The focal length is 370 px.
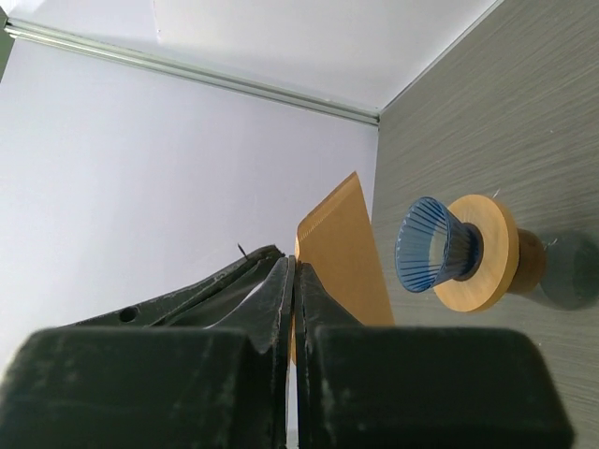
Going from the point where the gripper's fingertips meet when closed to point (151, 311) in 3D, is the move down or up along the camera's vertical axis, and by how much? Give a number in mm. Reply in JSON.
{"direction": "down", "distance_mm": 27}

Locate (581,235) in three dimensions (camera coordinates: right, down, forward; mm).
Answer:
(309, 12, 399)

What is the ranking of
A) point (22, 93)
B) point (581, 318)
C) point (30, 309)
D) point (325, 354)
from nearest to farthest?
point (325, 354) < point (581, 318) < point (30, 309) < point (22, 93)

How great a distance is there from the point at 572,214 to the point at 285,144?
0.707 metres

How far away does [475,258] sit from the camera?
342 millimetres

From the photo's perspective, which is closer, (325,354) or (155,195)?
(325,354)

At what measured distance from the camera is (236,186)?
938 mm

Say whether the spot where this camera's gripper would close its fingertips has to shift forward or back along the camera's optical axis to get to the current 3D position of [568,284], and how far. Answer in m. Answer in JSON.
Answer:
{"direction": "forward", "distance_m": 0.253}

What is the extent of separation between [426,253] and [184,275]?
63.3 cm

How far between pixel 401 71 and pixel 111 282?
82.4cm

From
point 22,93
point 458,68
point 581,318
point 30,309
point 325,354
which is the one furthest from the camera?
point 22,93

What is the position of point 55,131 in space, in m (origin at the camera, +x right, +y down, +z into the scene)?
(-0.563, -0.213, 0.833)

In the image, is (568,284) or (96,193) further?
(96,193)

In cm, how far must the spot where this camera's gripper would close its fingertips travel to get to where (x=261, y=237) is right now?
79.4

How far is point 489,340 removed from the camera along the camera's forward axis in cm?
3.4

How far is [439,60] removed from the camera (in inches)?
29.75

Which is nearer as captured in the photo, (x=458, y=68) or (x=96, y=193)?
(x=458, y=68)

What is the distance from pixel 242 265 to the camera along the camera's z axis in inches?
7.46

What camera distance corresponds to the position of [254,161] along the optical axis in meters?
0.960

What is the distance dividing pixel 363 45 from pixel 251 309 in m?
0.818

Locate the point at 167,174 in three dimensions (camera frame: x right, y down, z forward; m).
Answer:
(-0.326, -0.121, 0.892)

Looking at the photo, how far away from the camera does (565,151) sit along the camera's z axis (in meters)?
0.435

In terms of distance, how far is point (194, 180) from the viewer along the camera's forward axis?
0.909 metres

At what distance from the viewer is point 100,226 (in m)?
0.832

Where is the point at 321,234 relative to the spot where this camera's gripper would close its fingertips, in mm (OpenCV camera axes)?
(12, -13, 18)

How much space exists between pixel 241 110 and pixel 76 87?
39.2 cm

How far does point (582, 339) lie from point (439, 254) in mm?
169
